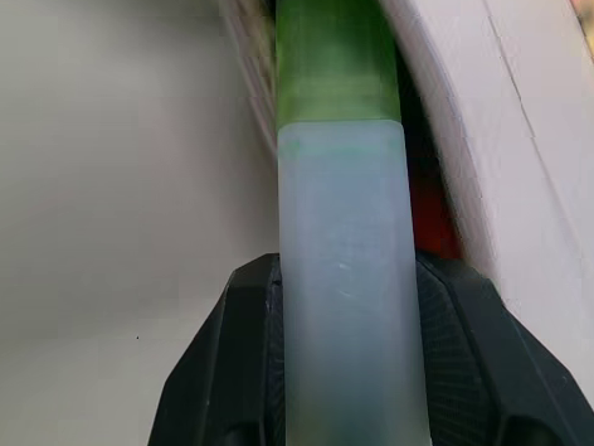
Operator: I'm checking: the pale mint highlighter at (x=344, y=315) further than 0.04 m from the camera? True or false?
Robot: True.
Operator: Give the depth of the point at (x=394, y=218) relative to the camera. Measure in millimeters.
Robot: 85 mm.
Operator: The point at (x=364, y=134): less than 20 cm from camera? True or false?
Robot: True.
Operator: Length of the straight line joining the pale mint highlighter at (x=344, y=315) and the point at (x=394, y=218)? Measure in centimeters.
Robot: 1.9 cm.
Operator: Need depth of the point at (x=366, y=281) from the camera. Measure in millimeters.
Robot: 81 mm.
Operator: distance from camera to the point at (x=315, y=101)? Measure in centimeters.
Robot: 9.1 cm.
